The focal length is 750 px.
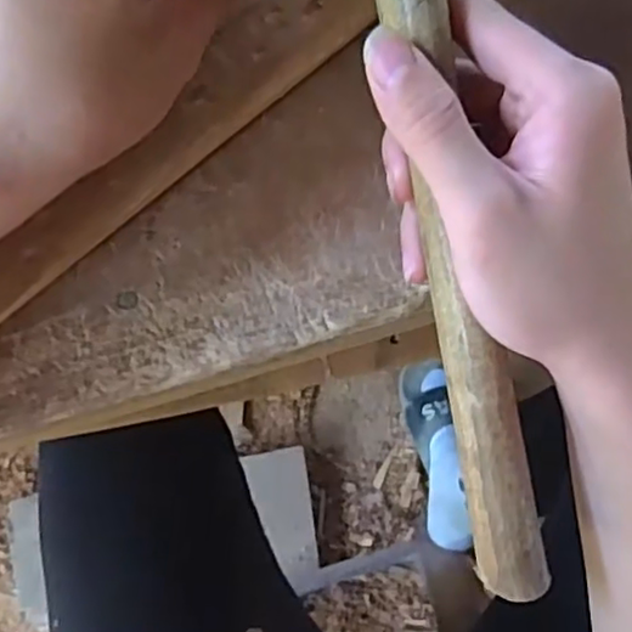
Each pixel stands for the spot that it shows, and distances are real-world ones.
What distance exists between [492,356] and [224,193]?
0.401 feet

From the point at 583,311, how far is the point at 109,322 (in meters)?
0.174

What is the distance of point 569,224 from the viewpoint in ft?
0.744

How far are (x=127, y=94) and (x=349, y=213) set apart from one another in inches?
3.63

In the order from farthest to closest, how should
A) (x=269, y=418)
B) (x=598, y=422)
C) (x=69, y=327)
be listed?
(x=269, y=418) > (x=69, y=327) > (x=598, y=422)

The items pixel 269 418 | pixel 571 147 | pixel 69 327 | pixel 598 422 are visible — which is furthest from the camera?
pixel 269 418

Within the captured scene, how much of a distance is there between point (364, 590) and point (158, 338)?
0.813 metres

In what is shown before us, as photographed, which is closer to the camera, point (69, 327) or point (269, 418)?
point (69, 327)

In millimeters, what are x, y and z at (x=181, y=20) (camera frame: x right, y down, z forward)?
(-43, -97, 258)

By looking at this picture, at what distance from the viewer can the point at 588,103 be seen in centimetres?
22.8

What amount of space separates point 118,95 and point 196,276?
7.3 cm

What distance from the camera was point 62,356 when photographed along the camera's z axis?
29.2cm

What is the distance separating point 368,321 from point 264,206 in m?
0.061

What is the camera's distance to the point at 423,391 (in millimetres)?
991

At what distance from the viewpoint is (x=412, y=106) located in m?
0.232

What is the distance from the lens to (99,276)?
0.295 metres

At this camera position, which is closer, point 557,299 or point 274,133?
point 557,299

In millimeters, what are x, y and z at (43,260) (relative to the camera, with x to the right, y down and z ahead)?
(-99, -20, 291)

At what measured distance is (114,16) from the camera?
0.788 ft

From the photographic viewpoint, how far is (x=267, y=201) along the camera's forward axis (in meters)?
0.299

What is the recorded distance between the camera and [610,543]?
28.5cm

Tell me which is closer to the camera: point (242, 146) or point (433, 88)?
point (433, 88)

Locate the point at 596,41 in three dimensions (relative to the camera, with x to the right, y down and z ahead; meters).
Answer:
(0.117, -0.114, 0.304)
